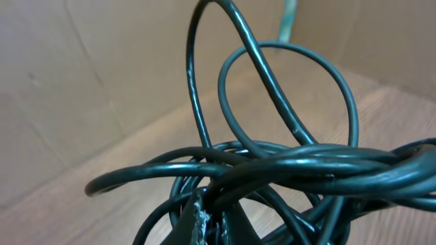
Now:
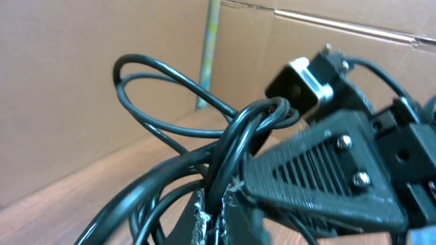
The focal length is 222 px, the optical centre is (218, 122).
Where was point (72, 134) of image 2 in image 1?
[170, 73]
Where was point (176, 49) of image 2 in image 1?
out of view
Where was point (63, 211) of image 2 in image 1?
[170, 142]
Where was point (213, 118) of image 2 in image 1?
[296, 59]
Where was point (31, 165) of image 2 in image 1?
[141, 102]
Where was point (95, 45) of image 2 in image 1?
out of view
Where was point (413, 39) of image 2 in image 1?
out of view
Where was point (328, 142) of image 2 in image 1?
moved
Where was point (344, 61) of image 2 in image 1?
moved
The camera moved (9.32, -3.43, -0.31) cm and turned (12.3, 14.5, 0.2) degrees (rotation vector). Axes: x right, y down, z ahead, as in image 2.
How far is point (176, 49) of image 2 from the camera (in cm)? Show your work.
Match in image 1: out of view, so can't triangulate
Depth by eye ~ 72.1 cm
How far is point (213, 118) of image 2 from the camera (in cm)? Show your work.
Match in image 1: (296, 59)
Lens distortion: small
Without the rotation = (296, 59) rotated by (-12.3, -14.5, -0.2) degrees = (235, 110)
Parallax in x = 235 - 213 = 22 px
Pixels from centre = 235 - 218 = 17 px
Depth = (focal length * move right - pixels from centre * move ahead) / parallax = (222 * 9.32 - 17 * (-0.31)) / 22 = (2069.04 - (-5.27)) / 22 = 2074.31 / 22 = 94.3 cm
